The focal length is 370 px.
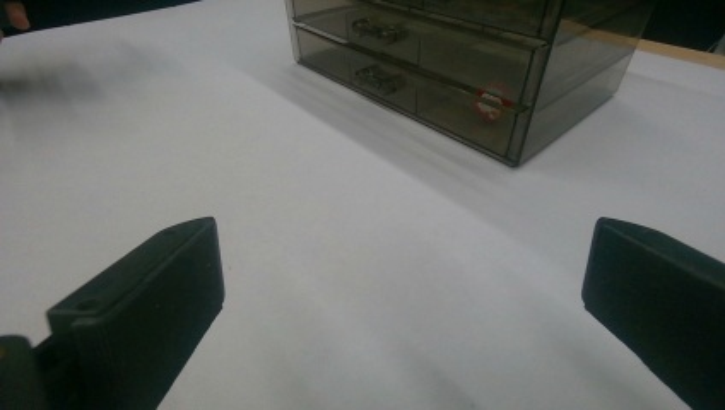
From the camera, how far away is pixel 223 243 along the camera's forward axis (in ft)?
0.592

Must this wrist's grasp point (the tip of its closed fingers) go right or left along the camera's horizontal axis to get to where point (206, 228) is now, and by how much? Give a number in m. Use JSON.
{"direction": "left", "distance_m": 0.041}

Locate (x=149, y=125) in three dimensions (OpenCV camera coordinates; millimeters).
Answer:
(-157, -58, 272)

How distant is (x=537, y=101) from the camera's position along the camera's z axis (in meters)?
0.186

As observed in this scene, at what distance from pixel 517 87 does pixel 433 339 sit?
0.131 meters

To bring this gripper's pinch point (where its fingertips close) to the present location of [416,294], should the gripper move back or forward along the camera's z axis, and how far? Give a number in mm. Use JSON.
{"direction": "forward", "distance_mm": 40}

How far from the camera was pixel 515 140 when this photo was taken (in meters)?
0.202

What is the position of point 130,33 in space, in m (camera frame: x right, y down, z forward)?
(-0.280, -0.208, 0.447)

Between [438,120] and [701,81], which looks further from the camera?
[701,81]

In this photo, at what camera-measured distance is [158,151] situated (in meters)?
0.245

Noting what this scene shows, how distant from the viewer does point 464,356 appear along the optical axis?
13.2cm

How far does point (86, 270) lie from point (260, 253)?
0.081 metres

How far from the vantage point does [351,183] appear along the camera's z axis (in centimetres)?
21.0

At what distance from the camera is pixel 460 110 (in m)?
0.223

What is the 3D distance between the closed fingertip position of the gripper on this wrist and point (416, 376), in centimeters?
5.6

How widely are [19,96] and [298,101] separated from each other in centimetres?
24.8

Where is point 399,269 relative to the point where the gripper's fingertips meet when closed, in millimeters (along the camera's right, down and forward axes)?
(7, 22, 51)

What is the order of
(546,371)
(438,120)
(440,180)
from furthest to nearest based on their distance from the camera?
(438,120) > (440,180) > (546,371)

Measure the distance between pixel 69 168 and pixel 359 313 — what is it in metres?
0.216

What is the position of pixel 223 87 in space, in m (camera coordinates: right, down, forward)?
(-0.119, -0.100, 0.316)

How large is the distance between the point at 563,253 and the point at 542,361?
0.180 ft

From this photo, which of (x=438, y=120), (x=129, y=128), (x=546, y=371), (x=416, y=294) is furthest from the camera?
(x=129, y=128)

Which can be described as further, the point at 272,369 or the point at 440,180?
the point at 440,180

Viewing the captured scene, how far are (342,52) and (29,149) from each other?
0.754 feet

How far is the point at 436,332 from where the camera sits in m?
0.140

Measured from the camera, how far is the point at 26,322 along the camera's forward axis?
15.1 centimetres

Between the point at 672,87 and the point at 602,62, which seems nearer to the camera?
the point at 602,62
